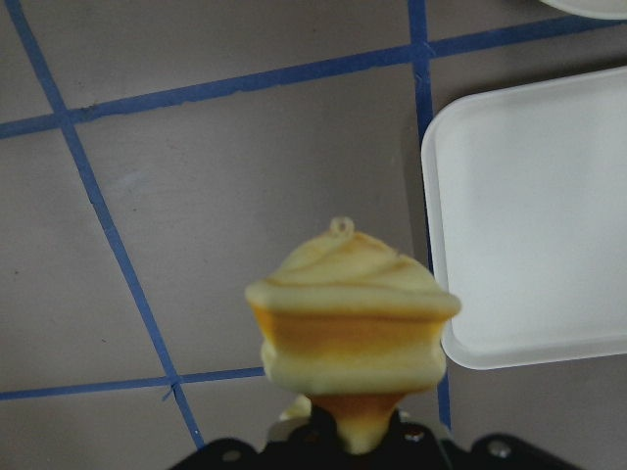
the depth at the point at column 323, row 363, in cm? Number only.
12.0
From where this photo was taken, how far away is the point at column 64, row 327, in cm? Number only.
38.9
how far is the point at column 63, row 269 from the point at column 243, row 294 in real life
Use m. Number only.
0.146
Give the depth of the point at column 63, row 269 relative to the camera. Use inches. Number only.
14.2
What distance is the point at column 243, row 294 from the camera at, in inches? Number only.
14.3
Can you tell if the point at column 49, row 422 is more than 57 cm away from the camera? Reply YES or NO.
NO
